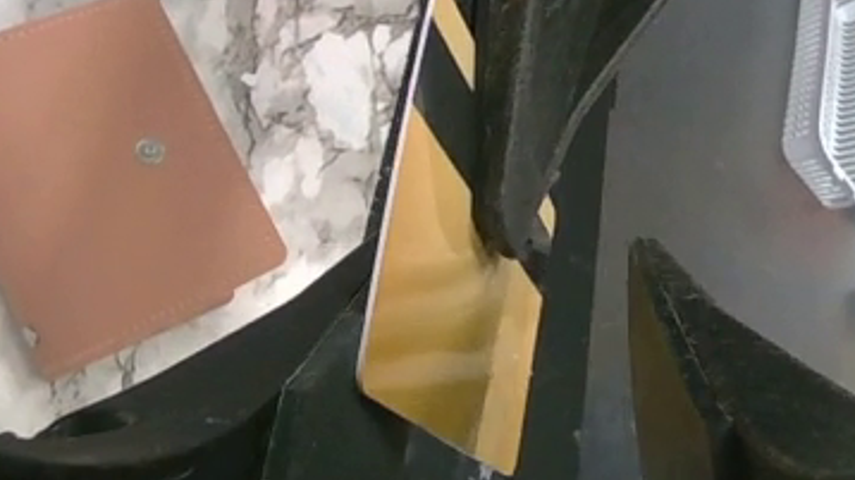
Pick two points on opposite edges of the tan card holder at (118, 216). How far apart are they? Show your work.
Physical size ≈ 10.4 cm
Opposite edges: (25, 24), (169, 326)
Size in pixels = √((169 - 25)² + (326 - 24)²) = 335 px
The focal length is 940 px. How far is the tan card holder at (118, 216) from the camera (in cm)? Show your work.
Distance = focal length · physical size / size in pixels = 940 · 10.4 / 335 = 29.2 cm
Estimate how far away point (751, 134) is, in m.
0.721
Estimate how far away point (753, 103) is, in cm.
73.9
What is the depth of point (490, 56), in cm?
13.7
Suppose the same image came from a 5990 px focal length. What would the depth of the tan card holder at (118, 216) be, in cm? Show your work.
Distance = focal length · physical size / size in pixels = 5990 · 10.4 / 335 = 186.0 cm
